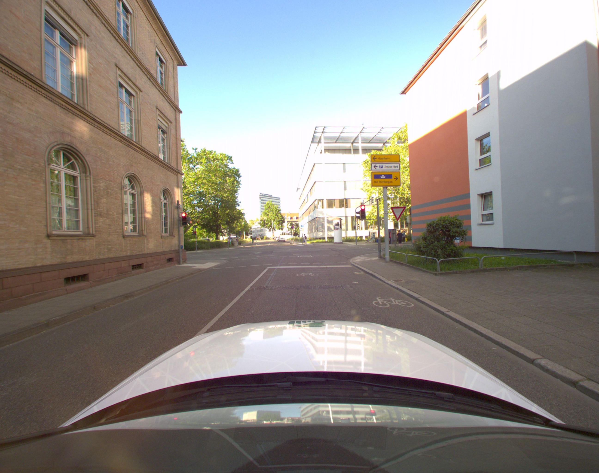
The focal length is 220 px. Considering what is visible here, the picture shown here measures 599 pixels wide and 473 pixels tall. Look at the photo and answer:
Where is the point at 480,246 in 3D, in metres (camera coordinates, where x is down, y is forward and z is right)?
(0.55, 11.39, 8.96)

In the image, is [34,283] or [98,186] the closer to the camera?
[34,283]

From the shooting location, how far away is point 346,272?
30.9ft

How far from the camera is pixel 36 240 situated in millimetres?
6037

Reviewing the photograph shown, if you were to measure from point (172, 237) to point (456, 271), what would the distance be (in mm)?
14559

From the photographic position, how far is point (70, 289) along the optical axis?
22.4 ft

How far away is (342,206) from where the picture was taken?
5219cm

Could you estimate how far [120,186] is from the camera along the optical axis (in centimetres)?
929

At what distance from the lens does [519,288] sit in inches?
210

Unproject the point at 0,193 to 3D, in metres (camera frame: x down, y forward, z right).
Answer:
(-0.98, 5.30, -7.17)

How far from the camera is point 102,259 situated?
822cm

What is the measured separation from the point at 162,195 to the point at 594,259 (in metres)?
19.3

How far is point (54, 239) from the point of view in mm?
6512

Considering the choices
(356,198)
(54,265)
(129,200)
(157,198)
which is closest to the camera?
(54,265)

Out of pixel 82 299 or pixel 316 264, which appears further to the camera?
pixel 316 264

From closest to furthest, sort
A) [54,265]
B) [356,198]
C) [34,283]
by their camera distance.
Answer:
[34,283] → [54,265] → [356,198]

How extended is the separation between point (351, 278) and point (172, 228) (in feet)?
37.8

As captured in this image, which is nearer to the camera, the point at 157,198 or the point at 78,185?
the point at 78,185

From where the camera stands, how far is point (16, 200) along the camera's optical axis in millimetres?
5617

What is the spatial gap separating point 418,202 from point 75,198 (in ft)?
60.1

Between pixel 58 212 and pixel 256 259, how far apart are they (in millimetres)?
9925

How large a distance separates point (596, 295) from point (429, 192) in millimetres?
11512

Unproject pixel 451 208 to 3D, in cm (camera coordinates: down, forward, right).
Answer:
(-155, 1313, 866)
